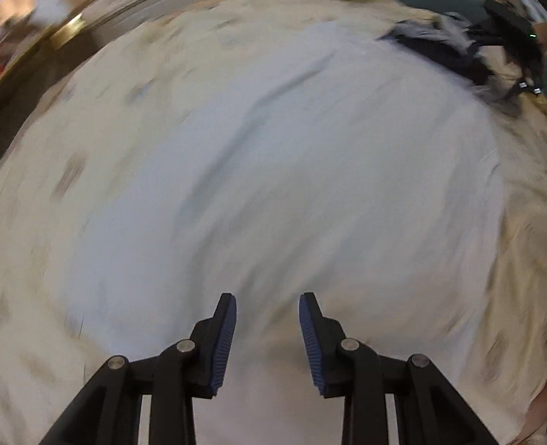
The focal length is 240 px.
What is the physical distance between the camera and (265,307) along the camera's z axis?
17.6 cm

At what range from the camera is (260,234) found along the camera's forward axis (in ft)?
0.65

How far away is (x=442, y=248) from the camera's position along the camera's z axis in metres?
0.18

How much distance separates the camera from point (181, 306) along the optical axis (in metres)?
0.18

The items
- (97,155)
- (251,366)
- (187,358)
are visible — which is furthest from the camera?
(97,155)

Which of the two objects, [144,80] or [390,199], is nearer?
[390,199]

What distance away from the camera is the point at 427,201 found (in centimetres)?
19.8

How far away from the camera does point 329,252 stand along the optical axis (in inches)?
7.43

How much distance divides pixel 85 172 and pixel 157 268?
182 millimetres

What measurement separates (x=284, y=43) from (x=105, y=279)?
40.5cm

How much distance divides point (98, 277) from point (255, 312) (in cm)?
15.9

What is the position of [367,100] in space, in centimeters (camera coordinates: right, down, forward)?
(11.4, -14.9, 24.8)

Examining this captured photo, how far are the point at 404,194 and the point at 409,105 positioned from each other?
142 mm

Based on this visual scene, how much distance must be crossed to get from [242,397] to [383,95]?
0.36m

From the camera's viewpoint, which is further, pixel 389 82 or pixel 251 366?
pixel 389 82

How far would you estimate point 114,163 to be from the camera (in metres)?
0.23

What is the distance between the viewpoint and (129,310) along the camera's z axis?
172 mm

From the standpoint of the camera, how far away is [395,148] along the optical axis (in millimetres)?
222

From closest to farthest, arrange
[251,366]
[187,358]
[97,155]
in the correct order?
1. [187,358]
2. [251,366]
3. [97,155]

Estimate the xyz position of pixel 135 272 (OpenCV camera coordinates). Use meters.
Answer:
(-0.124, 0.044, 0.186)

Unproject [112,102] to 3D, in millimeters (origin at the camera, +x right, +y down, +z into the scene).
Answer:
(-243, -187, 270)

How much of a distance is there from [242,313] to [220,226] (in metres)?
0.07

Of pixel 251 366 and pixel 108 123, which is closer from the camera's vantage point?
pixel 251 366
